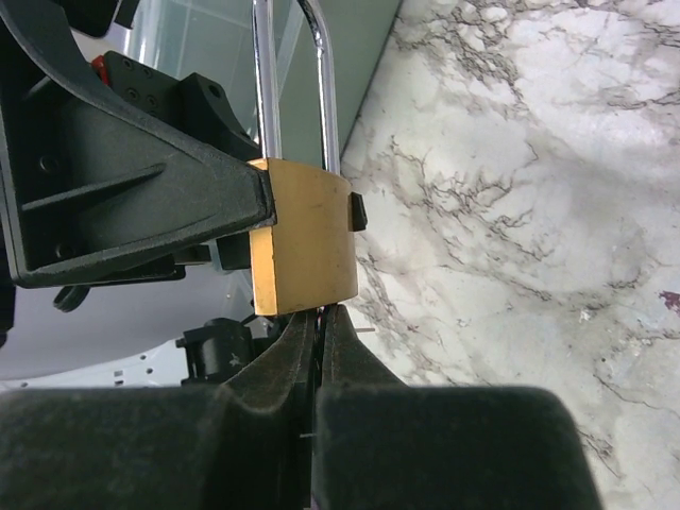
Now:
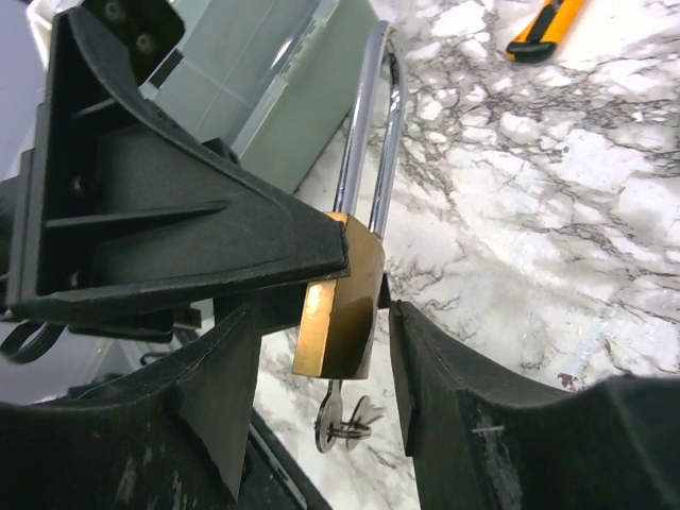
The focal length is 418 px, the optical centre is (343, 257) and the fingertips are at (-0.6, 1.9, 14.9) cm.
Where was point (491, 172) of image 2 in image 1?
[564, 42]
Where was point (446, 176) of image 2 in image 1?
[509, 62]
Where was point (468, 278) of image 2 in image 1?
[541, 185]
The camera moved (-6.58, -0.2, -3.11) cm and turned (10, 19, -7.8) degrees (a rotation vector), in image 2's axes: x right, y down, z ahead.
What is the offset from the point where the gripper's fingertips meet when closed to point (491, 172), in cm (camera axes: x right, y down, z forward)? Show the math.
Same point in image 1: (564, 42)
Lens distortion: small
With the camera's turn undone = (564, 42) rotated by (-10, -19, 7.8) degrees = (418, 163)
Disparity in x = 418 - 491 = -73 px
Pixels from centre = 418 - 343 = 75 px
Depth = (focal length × move right - pixels from centre × move ahead) / disparity = (418 × (-6.58) - 75 × (-3.11)) / (-73) = (-2750.44 - (-233.25)) / (-73) = -2517.19 / (-73) = 34.5 cm
Right of the camera = (x - centre x) × depth / focal length = (491 - 343) × 34.5 / 418 = 12.2 cm
Down from the camera = (y - centre y) × depth / focal length = (172 - 257) × 34.5 / 418 = -7.0 cm
From the fingertips = (right, down, depth) - fingertips = (12.2, -7.0, 34.5) - (-0.6, 1.9, 14.9) = (12.8, -8.9, 19.6) cm
Between the fingers? no
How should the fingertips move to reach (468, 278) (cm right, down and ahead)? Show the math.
Same point in image 1: (541, 185)
Lens distortion: small
With the camera's turn undone = (541, 185) rotated by (-10, -19, 7.8) degrees = (391, 278)
Disparity in x = 391 - 468 = -77 px
Pixels from centre = 391 - 343 = 48 px
Depth = (focal length × move right - pixels from centre × move ahead) / disparity = (418 × (-6.58) - 48 × (-3.11)) / (-77) = (-2750.44 - (-149.28)) / (-77) = -2601.16 / (-77) = 33.8 cm
Right of the camera = (x - centre x) × depth / focal length = (468 - 343) × 33.8 / 418 = 10.1 cm
Down from the camera = (y - centre y) × depth / focal length = (278 - 257) × 33.8 / 418 = 1.7 cm
From the fingertips = (right, down, depth) - fingertips = (10.1, 1.7, 33.8) - (-0.6, 1.9, 14.9) = (10.7, -0.2, 18.9) cm
Between the fingers? no
